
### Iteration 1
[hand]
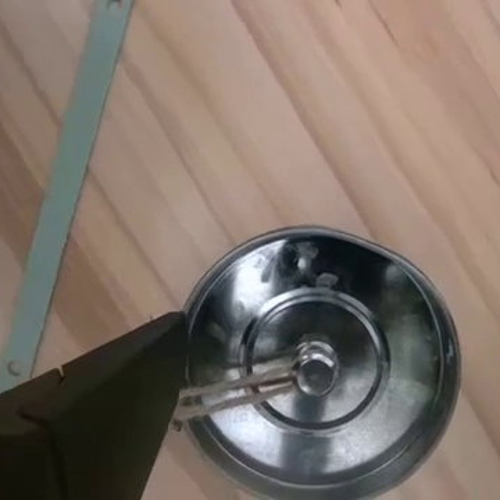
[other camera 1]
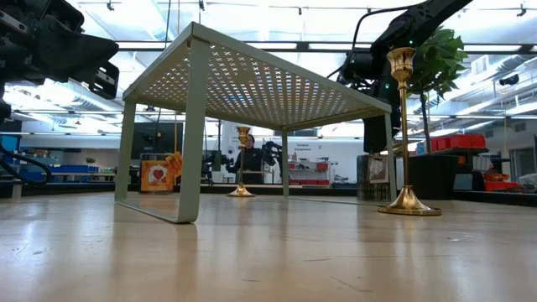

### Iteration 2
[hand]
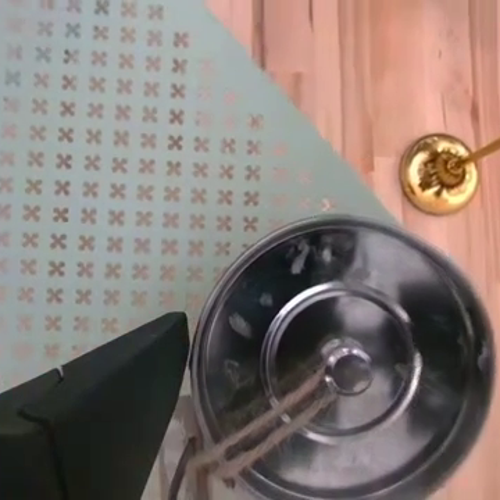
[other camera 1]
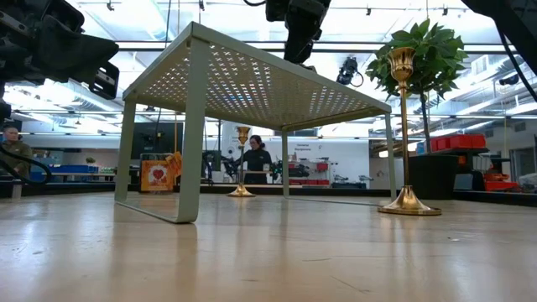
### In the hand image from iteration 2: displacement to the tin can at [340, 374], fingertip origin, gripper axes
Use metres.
0.004 m left, then 0.005 m down, then 0.010 m back

